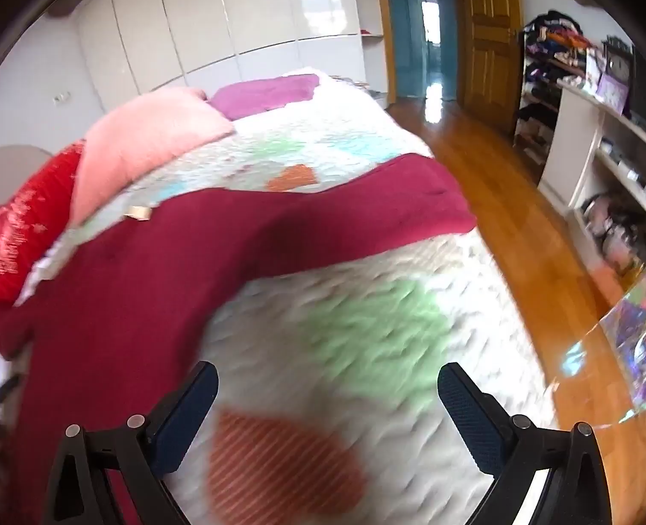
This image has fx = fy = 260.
<question>how much deeper in the frame is the spot at pixel [443, 292] than the spot at pixel [369, 513]</question>
<answer>About 0.086 m.</answer>
<question>The spot at pixel [265, 373]: less than 0.3 m from camera?</question>
<answer>Yes.</answer>
<question>Estimate how far from the lens the spot at pixel [500, 356] is.</question>
<answer>About 0.140 m.</answer>
<question>What's the depth of the spot at pixel [377, 511] in this frame?</question>
<answer>About 0.093 m.</answer>
